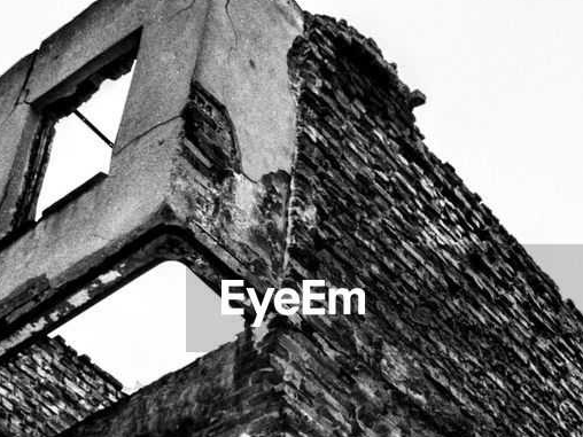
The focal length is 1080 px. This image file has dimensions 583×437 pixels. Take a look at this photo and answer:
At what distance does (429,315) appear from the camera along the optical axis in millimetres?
6497

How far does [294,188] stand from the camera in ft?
19.4

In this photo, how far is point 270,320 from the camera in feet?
17.0

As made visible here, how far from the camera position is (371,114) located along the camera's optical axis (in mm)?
7253

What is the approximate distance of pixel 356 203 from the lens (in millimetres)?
6448

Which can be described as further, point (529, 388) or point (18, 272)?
point (529, 388)

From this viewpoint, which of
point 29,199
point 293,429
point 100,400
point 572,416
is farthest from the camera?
point 100,400

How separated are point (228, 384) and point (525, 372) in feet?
9.54

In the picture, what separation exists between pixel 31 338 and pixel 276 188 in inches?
56.8

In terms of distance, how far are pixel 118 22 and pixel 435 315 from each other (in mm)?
2531

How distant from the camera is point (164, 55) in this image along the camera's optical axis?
5.90 m

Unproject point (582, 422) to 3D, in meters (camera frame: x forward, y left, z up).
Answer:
(7.71, -2.13, -1.49)

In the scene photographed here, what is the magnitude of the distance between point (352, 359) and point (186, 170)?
4.21 feet

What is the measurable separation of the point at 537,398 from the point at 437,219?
1.40m

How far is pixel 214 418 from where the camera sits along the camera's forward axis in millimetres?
5000

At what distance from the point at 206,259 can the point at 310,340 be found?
646mm

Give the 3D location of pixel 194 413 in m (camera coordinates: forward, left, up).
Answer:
(5.10, 0.45, -0.92)

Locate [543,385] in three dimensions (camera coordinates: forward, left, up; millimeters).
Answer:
(7426, -1765, -1173)

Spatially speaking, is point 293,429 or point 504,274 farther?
point 504,274

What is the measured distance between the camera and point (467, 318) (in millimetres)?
6914

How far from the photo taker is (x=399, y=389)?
18.9 ft

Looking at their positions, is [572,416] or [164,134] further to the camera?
[572,416]

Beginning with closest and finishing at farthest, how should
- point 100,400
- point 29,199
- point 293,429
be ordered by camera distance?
point 293,429, point 29,199, point 100,400
